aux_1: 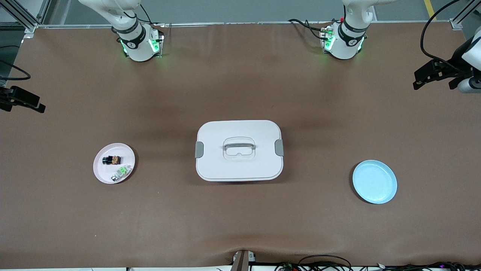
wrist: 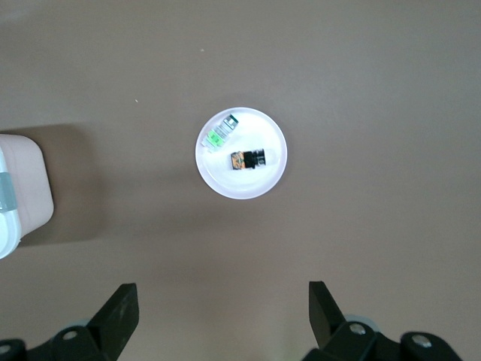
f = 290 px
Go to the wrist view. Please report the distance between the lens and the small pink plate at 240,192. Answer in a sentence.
That's 61.1 cm.
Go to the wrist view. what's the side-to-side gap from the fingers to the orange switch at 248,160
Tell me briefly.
Something like 2.7 cm to the right.
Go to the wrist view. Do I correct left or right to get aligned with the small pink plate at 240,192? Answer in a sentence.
Pretty sure it's right.
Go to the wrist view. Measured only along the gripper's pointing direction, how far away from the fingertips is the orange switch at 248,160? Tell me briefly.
44.1 cm along the approach axis.
